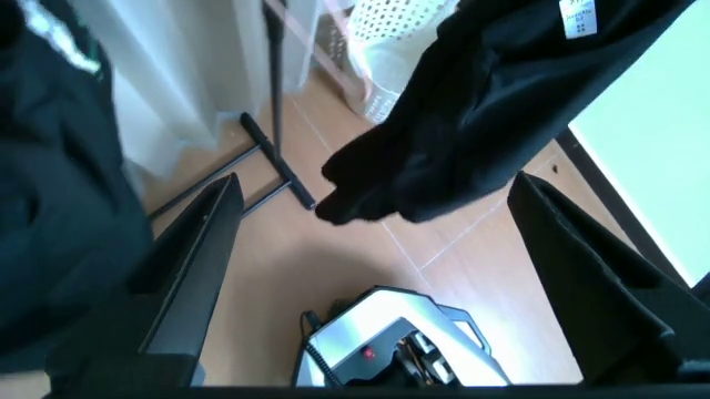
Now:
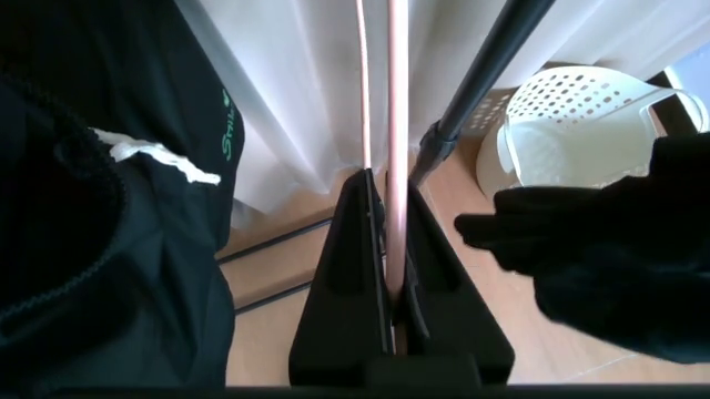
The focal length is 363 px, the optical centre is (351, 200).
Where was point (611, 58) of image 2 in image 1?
out of view
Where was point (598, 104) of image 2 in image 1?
[421, 15]
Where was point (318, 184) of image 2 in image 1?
[205, 135]
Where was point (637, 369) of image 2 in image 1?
[499, 218]
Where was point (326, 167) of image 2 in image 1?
[206, 114]
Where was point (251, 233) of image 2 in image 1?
[149, 202]
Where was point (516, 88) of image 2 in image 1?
[351, 8]
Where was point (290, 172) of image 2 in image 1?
[174, 130]
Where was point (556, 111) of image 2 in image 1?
[394, 29]
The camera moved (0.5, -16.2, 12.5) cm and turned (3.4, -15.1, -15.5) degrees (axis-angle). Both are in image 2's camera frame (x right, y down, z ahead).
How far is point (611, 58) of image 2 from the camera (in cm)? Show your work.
Same point in image 1: out of view, so can't triangulate
Depth by eye ≈ 94.0 cm
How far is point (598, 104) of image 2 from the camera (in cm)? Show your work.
Same point in image 1: (421, 15)
Lens distortion: small
Without the rotation = (421, 15) rotated by (-3.4, 15.1, 15.5) degrees = (574, 63)
Parallax in y = 63 − 104 = -41 px
Pixels from centre = 63 − 200 = -137 px
Depth = (focal length × move down − pixels from centre × move ahead) / parallax = (363 × (-16.2) − (-137) × 12.5) / (-41) = (-5880.6 − (-1712.5)) / (-41) = -4168.1 / (-41) = 101.7 cm
